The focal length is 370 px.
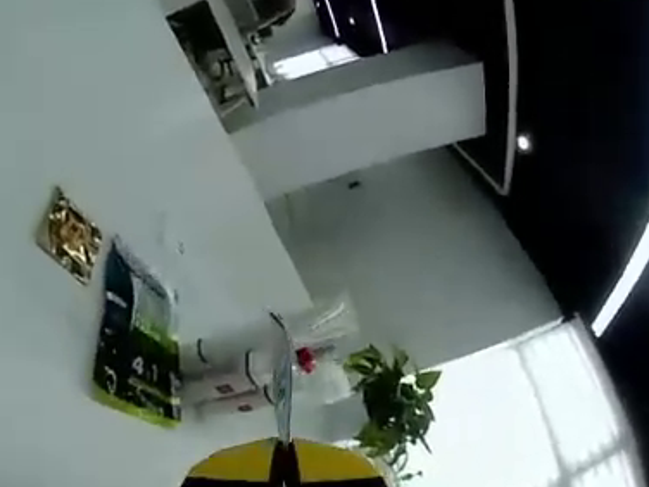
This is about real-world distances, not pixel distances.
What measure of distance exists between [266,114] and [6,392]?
2666mm

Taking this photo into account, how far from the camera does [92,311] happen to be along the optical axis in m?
0.234

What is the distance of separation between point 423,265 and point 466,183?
3.696 feet

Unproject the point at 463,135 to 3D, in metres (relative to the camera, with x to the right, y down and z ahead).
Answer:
(1.205, -0.931, 2.885)

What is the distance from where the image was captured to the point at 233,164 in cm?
90.3

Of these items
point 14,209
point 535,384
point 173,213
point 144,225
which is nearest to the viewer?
point 14,209

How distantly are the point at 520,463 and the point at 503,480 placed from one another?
16.8cm

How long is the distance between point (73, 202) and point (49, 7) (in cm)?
24.2

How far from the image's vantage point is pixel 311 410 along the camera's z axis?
86.4cm

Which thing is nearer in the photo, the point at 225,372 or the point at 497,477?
the point at 225,372

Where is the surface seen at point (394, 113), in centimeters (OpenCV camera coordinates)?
(55.3, -100.2, 265.5)

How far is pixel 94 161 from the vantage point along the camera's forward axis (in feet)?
0.963

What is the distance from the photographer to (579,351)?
7.386ft

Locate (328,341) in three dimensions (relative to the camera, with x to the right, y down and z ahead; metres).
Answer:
(0.005, 0.096, 0.353)

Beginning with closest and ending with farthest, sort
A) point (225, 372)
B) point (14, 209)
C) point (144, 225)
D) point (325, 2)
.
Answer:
point (14, 209) → point (225, 372) → point (144, 225) → point (325, 2)

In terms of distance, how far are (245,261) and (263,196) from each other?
232.7 cm

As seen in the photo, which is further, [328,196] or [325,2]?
[325,2]

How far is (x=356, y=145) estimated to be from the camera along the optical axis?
2807 mm

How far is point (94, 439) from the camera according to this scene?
183 mm

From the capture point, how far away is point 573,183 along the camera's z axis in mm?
2413

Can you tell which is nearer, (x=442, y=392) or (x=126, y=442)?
(x=126, y=442)

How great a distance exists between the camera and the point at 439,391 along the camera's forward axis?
7.752 feet

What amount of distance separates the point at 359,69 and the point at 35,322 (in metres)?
2.975
